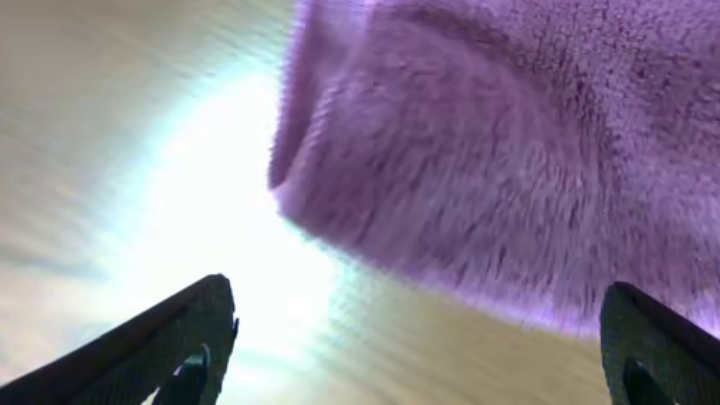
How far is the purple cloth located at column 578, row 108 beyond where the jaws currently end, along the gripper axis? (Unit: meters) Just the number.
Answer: 0.054
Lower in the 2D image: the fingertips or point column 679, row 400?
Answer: point column 679, row 400
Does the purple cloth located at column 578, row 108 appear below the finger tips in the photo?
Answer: no
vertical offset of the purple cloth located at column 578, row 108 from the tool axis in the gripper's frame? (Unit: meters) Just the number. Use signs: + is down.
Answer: -0.026
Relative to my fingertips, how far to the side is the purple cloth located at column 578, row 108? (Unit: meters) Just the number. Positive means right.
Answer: 0.047
